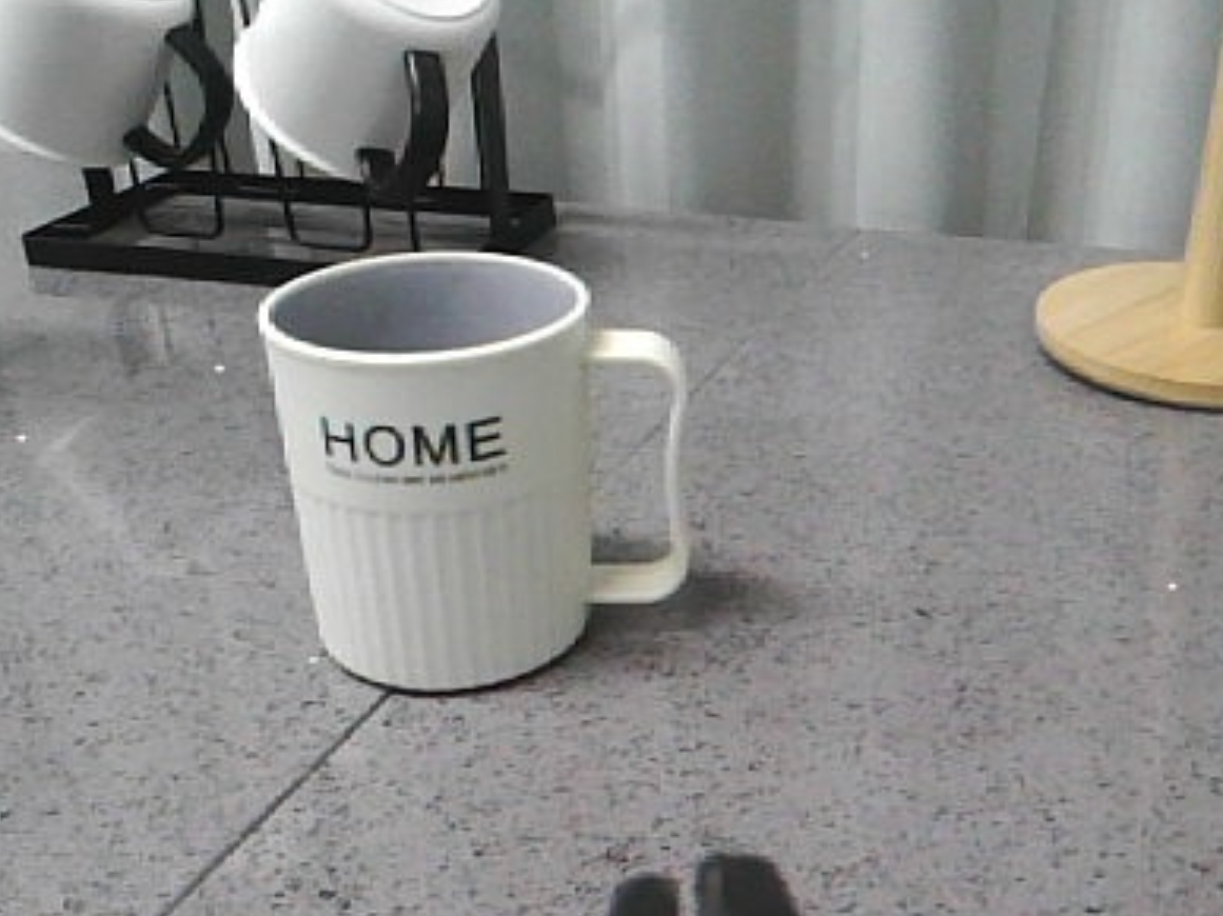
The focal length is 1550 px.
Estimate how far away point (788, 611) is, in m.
0.45
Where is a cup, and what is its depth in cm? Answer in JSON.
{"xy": [431, 371], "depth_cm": 35.9}
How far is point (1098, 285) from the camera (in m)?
0.64
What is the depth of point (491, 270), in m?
0.42
